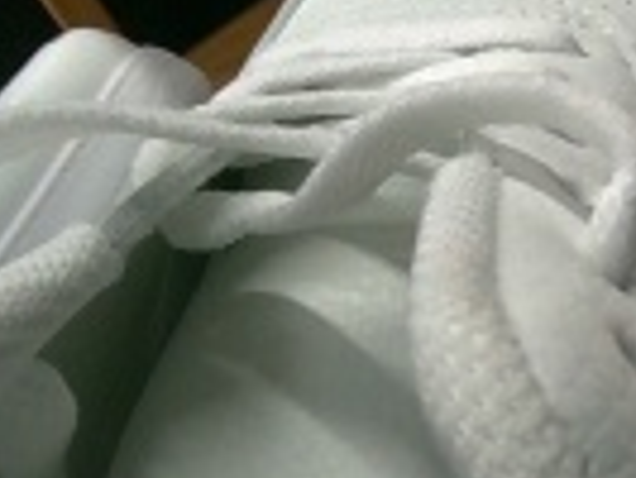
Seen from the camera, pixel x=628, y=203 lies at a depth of 9.2 cm.
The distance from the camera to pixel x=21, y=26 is 144.7 cm.
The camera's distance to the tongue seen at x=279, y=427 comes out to 11.3 cm.
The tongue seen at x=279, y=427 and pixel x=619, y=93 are 6.1 cm apart.
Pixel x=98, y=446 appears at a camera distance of 13.0 cm.
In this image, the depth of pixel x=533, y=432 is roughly 7.1 cm.
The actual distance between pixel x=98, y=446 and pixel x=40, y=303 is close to 3.5 cm.
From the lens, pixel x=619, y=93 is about 13.3 cm away.
